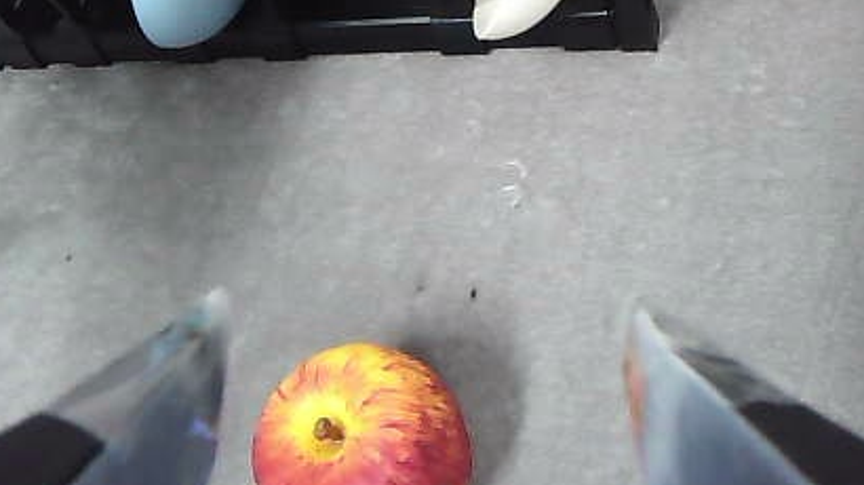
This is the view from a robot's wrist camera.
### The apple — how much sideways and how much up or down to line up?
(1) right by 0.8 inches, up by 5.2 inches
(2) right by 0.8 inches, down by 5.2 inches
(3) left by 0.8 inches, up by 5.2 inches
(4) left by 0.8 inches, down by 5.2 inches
(4) left by 0.8 inches, down by 5.2 inches

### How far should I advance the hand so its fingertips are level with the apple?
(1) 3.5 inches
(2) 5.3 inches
(2) 5.3 inches

